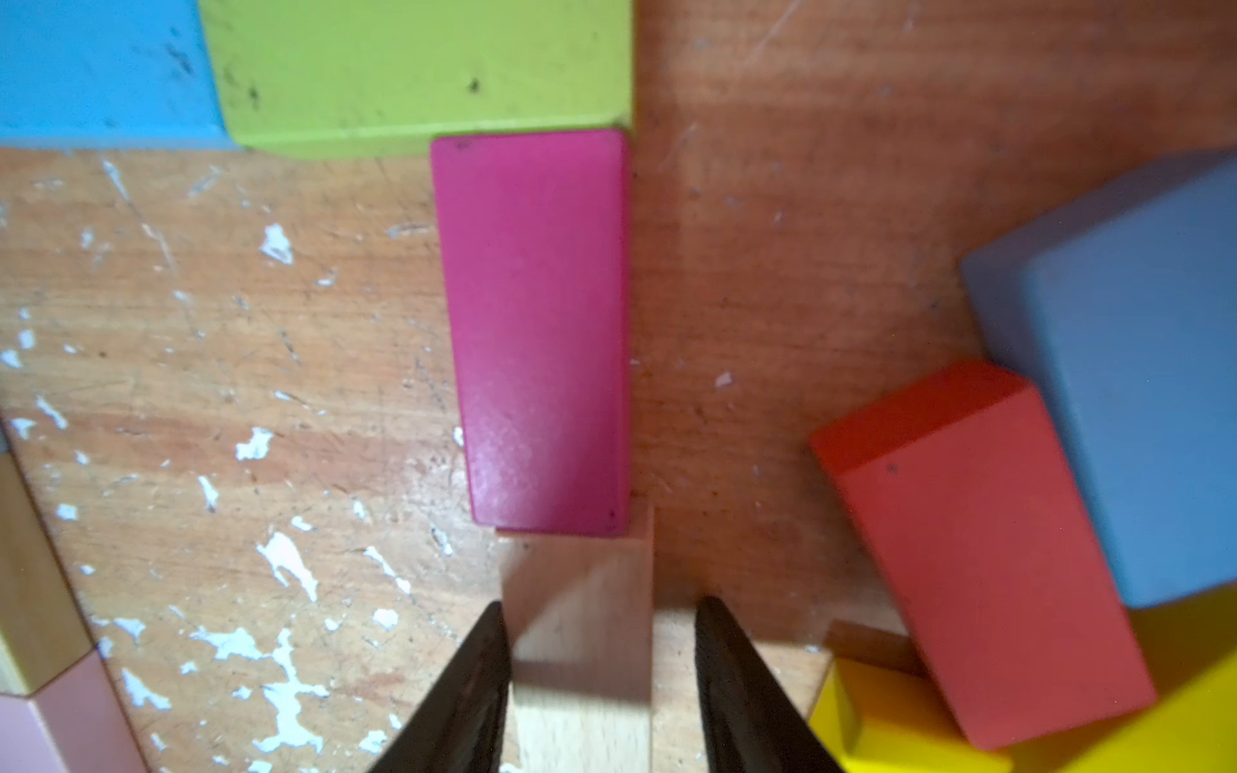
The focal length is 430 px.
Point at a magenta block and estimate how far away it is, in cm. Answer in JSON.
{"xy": [542, 334], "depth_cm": 6.8}
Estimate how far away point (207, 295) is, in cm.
9.1
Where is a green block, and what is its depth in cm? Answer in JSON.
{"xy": [415, 66], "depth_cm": 6.0}
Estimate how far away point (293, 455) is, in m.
0.100
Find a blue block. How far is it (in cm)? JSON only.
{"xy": [100, 66], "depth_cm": 6.6}
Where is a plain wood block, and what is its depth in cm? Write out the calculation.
Pixel: (580, 643)
Edge pixels: (510, 637), (652, 637)
Size in the image = 652 - 510 = 142 px
Real size: about 2.8 cm
Distance = focal length * real size / size in the image = 430 * 2.8 / 142 = 8.5 cm
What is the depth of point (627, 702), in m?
0.087
